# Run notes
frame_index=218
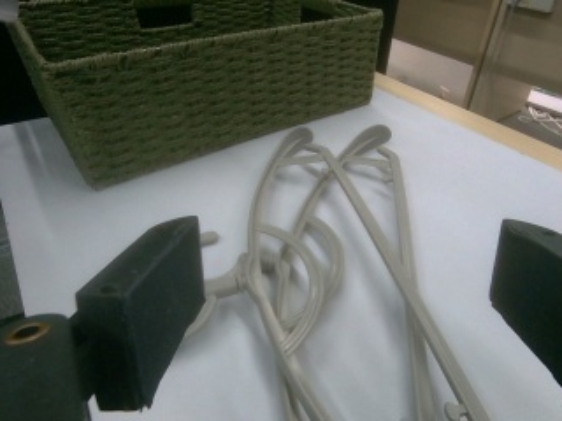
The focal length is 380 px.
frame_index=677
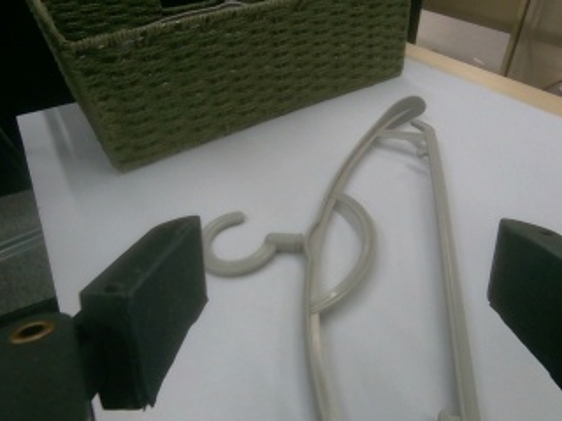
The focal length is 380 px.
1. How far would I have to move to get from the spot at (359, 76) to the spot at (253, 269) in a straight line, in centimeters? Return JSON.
{"value_cm": 30.6}
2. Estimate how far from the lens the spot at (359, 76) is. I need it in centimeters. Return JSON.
{"value_cm": 46.2}
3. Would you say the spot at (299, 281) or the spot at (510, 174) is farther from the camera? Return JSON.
{"value": "spot at (510, 174)"}
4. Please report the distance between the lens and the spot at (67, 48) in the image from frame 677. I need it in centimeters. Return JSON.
{"value_cm": 30.3}
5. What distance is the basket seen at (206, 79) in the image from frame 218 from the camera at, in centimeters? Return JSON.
{"value_cm": 38.3}
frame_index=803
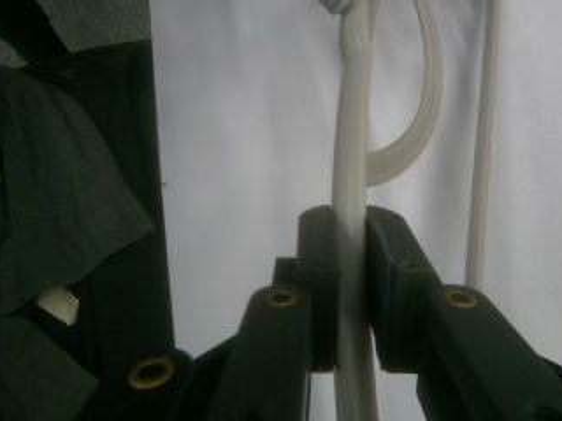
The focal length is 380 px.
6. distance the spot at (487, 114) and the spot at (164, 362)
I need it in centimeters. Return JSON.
{"value_cm": 21.7}
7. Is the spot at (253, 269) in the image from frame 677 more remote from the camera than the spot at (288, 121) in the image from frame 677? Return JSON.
{"value": false}
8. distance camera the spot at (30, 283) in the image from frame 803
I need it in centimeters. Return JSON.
{"value_cm": 28.8}
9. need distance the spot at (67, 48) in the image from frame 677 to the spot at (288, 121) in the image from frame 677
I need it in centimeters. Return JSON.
{"value_cm": 21.2}
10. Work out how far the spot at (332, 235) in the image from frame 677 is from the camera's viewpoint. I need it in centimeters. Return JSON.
{"value_cm": 28.9}
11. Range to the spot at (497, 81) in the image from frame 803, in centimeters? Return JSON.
{"value_cm": 21.5}
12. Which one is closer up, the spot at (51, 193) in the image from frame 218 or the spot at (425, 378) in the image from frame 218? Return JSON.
{"value": "spot at (425, 378) in the image from frame 218"}
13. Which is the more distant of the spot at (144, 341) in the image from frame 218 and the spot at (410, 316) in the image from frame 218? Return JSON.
{"value": "spot at (410, 316) in the image from frame 218"}
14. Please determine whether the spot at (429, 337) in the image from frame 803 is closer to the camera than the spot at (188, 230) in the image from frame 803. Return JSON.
{"value": true}
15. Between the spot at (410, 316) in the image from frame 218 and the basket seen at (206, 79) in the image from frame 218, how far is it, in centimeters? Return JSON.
{"value_cm": 28.9}
